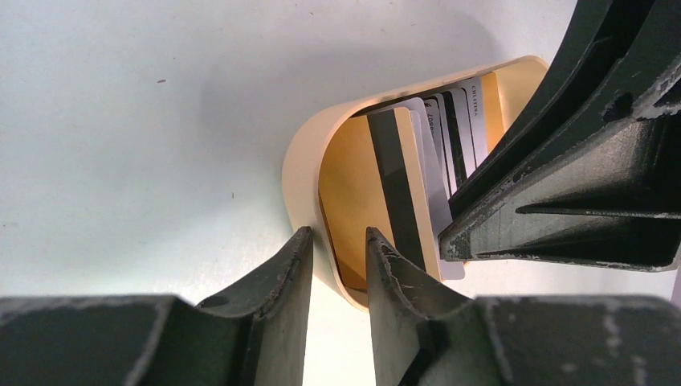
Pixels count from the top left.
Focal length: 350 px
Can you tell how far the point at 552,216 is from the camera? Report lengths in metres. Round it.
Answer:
Somewhere near 0.13 meters.
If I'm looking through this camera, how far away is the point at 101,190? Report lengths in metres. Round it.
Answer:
Roughly 0.13 meters.
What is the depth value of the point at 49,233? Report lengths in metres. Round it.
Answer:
Around 0.13 meters.
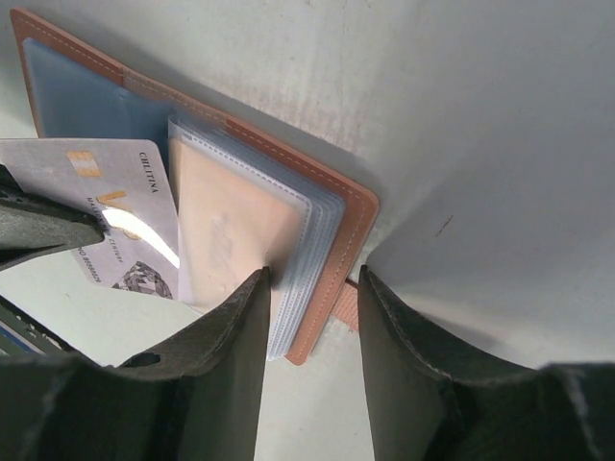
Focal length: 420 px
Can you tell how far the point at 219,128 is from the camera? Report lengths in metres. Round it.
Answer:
Somewhere near 0.14 meters.
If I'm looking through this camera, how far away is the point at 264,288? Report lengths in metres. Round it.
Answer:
Roughly 0.13 meters.
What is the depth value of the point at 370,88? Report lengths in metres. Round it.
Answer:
Around 0.11 meters.
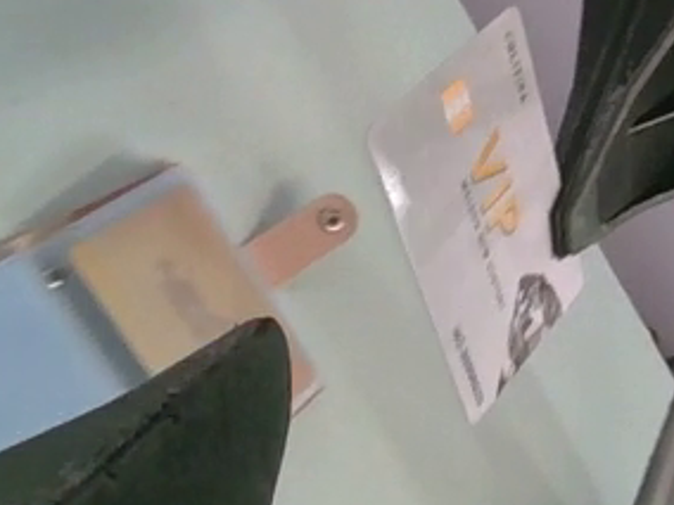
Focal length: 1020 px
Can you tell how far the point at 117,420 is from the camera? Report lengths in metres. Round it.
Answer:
Somewhere near 0.11 meters.
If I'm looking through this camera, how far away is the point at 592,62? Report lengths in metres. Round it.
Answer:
Roughly 0.26 meters.
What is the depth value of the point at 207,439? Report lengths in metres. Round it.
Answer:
Around 0.12 meters.
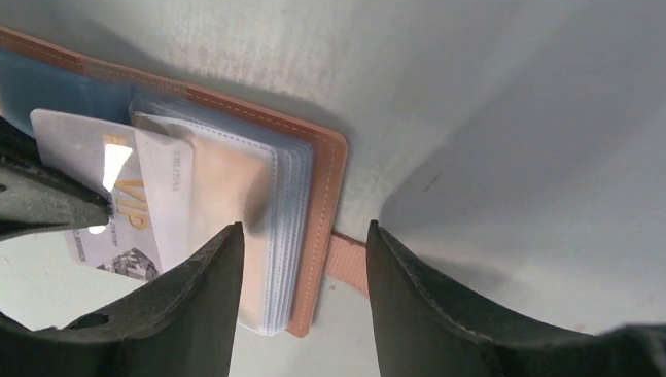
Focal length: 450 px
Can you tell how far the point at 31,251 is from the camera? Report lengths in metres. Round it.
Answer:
Somewhere near 0.26 meters.
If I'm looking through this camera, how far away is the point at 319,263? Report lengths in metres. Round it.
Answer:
Roughly 0.17 meters.
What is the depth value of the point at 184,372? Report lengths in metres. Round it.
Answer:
Around 0.08 meters.
